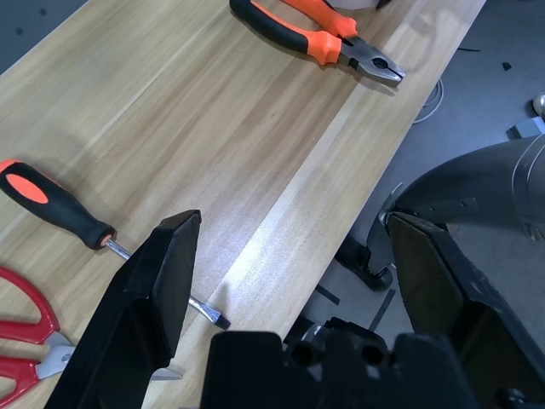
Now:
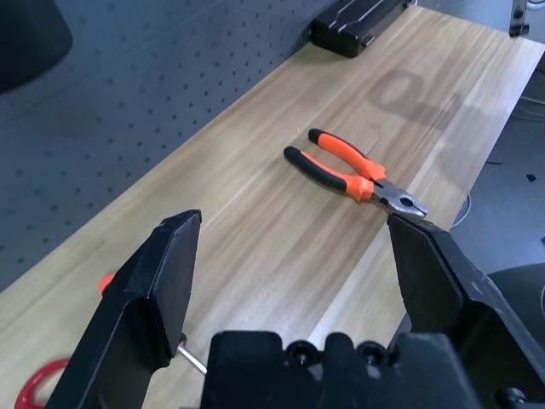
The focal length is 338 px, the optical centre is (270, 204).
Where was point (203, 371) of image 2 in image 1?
hidden
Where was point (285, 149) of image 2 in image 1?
[232, 0]
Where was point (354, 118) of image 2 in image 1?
out of view
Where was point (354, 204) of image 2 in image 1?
[317, 69]
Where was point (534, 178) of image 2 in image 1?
[509, 67]
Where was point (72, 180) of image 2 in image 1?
out of view
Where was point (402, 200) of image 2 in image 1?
[375, 61]
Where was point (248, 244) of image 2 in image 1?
[187, 121]
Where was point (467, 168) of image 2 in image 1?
[453, 25]
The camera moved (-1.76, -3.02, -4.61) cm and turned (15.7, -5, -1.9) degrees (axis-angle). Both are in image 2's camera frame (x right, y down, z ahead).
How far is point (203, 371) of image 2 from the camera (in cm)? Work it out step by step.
Same point in image 1: hidden, so can't triangulate
Depth by eye ≈ 25.0 cm
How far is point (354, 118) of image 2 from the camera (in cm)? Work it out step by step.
Same point in image 1: out of view, so can't triangulate
Depth by eye ≈ 40.4 cm
